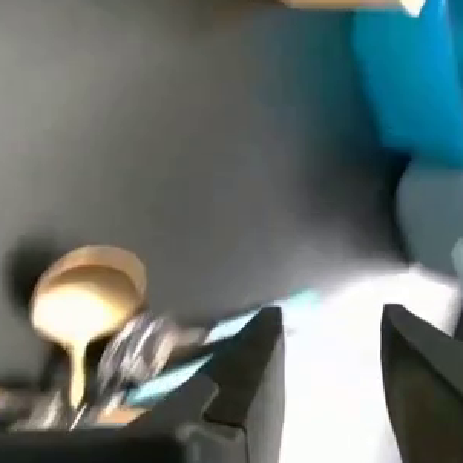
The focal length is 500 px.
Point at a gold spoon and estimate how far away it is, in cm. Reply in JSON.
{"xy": [91, 288], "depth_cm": 18.8}
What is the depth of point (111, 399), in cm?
21.4
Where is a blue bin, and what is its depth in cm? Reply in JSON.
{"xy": [437, 55], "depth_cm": 30.4}
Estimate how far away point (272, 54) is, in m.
0.273
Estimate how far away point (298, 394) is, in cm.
34.0
